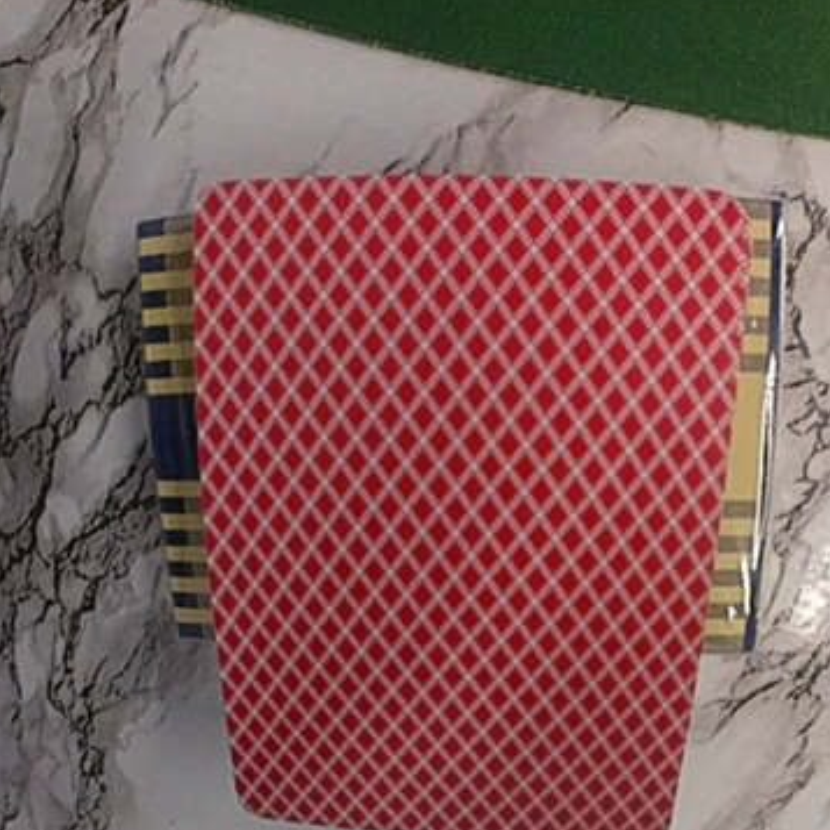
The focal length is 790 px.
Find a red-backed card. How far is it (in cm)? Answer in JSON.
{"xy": [468, 377], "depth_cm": 8.7}
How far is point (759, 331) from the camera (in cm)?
9.8
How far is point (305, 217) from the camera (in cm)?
8.3
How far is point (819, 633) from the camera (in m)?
0.13
